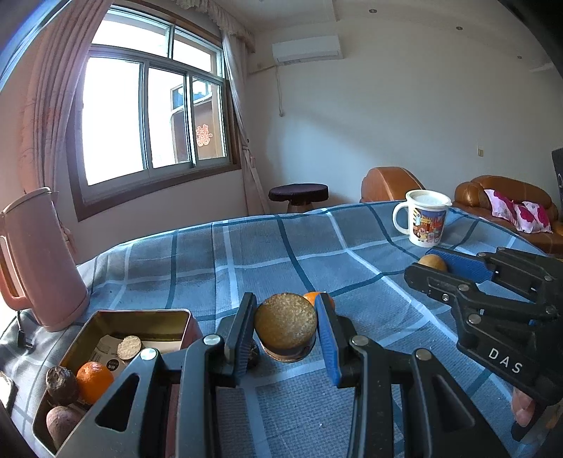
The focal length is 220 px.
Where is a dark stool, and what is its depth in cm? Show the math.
Pixel: (298, 194)
Edges: (269, 198), (327, 198)
Span in pixels = 327 − 269 = 58 px
Physical span ≈ 58.1 cm
Depth = focal length × physical span / span in pixels = 220 × 58.1 / 58 = 220.4 cm
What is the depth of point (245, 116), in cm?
208.5
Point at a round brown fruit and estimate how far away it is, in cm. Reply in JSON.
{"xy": [286, 326], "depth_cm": 10.4}
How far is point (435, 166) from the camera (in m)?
1.957
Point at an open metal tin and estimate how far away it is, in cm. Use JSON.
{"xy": [106, 319], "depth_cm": 18.7}
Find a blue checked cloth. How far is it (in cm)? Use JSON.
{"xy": [246, 254], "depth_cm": 36.7}
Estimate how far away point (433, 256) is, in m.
0.129
